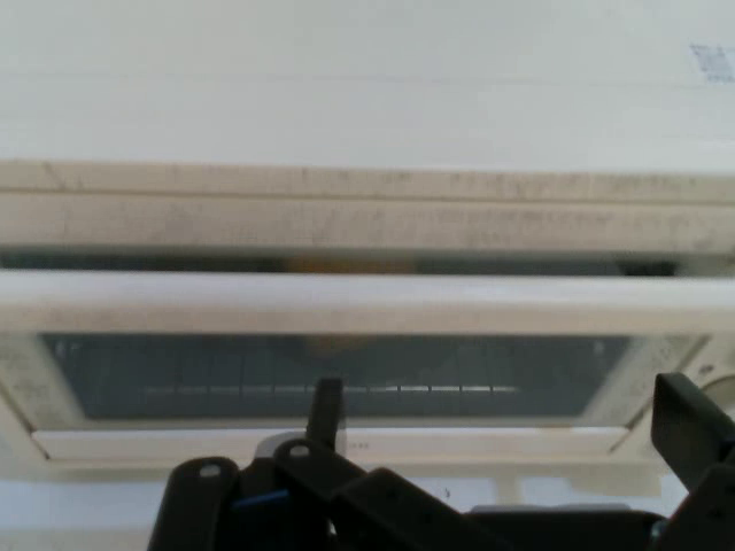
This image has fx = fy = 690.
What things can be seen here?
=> A pale oven-like appliance with a dark window and a long bar, a white surface, part of a round knob and a black gripper.
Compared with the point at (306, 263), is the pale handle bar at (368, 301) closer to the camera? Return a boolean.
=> True
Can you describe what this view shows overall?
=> A black gripper reaches up from the bottom of the view toward a pale appliance that looks like a toaster oven. The appliance has a dark glass window, a long light-coloured bar across its front and a broad white surface above. The picture is somewhat blurry, and the pale trim looks stained.
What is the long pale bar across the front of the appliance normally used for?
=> Pulling the door open
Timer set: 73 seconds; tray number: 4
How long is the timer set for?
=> 73 seconds
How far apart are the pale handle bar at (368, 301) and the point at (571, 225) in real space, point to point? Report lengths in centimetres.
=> 11.3
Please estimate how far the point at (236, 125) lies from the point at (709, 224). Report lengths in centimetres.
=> 21.1
